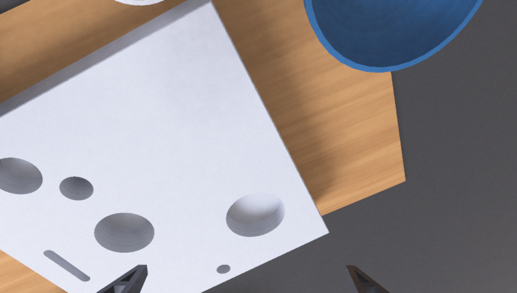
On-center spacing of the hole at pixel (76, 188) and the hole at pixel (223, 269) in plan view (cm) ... 11.9
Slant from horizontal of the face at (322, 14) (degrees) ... 53
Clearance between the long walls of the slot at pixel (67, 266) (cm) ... 0.6
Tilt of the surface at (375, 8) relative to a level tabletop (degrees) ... 1
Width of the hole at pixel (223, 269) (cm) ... 1.1
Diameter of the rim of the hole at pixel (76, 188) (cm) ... 1.7
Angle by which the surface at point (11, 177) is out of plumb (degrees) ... 0
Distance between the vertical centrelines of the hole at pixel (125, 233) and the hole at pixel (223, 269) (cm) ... 7.8
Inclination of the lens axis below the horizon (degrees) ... 55
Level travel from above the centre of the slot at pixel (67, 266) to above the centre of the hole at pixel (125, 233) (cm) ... 4.6
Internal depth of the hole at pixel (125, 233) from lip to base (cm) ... 2.1
